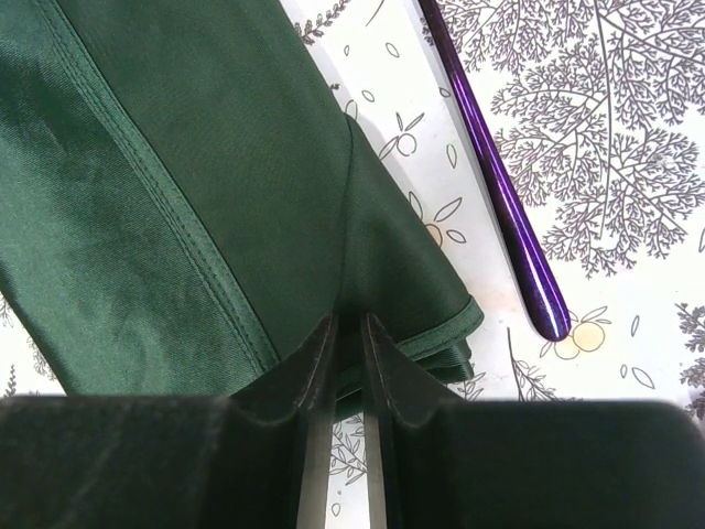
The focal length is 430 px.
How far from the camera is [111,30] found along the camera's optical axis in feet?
0.49

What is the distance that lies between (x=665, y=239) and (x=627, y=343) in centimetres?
3.4

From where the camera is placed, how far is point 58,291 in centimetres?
18.0

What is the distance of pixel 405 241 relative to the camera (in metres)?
0.14

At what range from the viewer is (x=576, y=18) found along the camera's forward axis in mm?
124

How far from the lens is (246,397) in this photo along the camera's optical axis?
8.0 centimetres

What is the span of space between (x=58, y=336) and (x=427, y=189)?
167mm

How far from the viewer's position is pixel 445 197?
14.1 centimetres

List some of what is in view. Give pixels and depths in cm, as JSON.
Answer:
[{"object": "purple utensil handle", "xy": [500, 189], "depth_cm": 13.5}]

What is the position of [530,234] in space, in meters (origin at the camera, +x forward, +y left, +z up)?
(0.136, -0.056, 0.011)

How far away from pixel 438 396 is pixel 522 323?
2.95 inches

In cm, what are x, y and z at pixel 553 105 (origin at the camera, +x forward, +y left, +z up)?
(12.9, -6.0, 4.9)

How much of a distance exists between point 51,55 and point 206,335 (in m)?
0.12

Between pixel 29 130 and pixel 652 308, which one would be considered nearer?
pixel 652 308

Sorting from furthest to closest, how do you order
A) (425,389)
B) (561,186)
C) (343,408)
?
(343,408) → (561,186) → (425,389)

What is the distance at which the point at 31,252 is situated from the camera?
0.587ft

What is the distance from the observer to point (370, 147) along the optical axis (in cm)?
14.2

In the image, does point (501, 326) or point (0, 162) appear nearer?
point (501, 326)
